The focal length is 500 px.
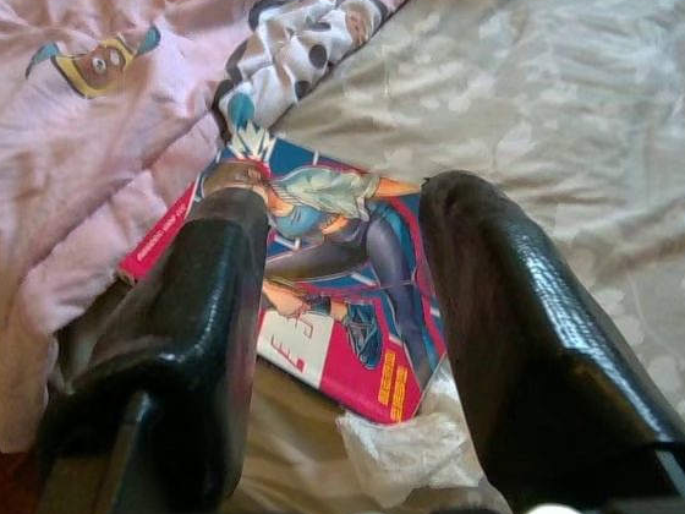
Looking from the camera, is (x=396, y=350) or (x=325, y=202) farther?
(x=325, y=202)

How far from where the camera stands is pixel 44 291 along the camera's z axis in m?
0.295

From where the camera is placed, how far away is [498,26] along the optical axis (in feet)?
1.452

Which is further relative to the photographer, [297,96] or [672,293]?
[297,96]

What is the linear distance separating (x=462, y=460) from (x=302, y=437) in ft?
0.282

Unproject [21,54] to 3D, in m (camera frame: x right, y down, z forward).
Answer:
(-0.280, -0.176, 0.420)

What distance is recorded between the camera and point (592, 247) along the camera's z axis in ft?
1.030

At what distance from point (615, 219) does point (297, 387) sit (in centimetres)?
23.5

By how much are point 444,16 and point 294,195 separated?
0.825 feet

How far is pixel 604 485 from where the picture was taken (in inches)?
2.65

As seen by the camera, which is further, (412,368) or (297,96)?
(297,96)

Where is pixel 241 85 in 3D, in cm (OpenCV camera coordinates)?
(-7.9, -13.5, 38.0)

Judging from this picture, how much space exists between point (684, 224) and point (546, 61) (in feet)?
0.595

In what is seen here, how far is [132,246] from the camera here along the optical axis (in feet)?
1.048

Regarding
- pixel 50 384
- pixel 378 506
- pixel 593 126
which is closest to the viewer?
pixel 378 506

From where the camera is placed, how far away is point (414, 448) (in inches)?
9.88

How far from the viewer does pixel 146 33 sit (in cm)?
40.2

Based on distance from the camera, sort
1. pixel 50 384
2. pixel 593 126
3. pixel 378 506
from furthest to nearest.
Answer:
1. pixel 593 126
2. pixel 50 384
3. pixel 378 506

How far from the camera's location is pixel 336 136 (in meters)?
0.374

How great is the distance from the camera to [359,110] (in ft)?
1.269

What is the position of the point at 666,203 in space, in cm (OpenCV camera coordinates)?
(22.0, -3.6, 32.9)

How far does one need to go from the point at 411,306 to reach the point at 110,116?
10.17 inches

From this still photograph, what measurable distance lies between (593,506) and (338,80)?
1.256 feet
